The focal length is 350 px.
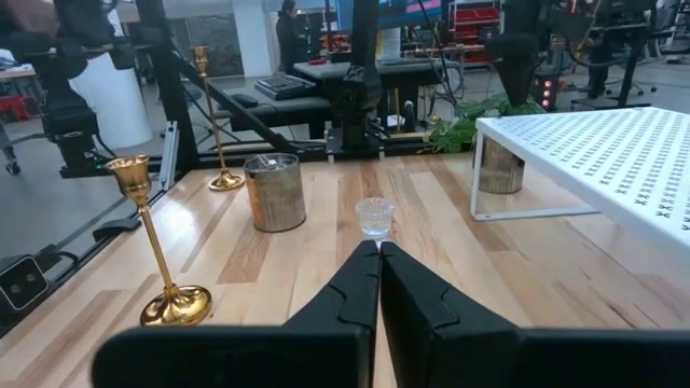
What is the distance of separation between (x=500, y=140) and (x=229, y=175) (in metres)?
0.514

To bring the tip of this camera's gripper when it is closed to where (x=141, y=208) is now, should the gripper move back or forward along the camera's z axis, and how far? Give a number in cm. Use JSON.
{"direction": "forward", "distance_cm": 19.5}

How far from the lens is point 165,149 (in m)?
0.711

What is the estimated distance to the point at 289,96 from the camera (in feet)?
3.897

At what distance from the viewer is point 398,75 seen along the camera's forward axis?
1137 millimetres

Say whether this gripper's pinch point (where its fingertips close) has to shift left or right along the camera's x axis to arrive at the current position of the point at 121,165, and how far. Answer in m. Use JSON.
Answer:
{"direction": "left", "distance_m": 0.191}

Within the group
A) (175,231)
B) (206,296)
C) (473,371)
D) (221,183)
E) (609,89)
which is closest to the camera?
(473,371)

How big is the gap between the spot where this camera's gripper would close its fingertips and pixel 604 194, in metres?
0.194

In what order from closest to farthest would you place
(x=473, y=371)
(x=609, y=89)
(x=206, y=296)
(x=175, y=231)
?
1. (x=473, y=371)
2. (x=206, y=296)
3. (x=175, y=231)
4. (x=609, y=89)

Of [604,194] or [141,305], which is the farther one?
[141,305]

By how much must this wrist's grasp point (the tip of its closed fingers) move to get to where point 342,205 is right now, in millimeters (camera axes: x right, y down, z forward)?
(-16, -2, 453)

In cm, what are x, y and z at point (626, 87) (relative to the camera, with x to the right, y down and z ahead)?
(285.7, -108.9, 351.8)

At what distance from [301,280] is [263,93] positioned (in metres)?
1.034

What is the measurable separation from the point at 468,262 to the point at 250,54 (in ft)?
12.253

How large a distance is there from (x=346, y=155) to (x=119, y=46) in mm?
462

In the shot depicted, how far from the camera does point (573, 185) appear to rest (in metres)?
0.253

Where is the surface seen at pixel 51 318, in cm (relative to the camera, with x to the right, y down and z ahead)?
(-30.2, 12.7, 35.6)

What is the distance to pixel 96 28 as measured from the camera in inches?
22.63

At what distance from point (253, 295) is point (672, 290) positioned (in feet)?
1.352

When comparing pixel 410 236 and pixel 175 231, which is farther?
pixel 175 231

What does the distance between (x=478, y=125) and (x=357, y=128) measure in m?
0.332

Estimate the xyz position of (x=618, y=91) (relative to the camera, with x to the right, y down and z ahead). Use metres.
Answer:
(2.856, -1.089, 3.627)

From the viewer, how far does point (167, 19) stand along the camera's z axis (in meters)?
0.657

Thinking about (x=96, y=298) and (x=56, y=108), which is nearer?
(x=96, y=298)

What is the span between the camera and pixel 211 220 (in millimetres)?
544

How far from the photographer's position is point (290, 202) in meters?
0.485

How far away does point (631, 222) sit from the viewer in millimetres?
200
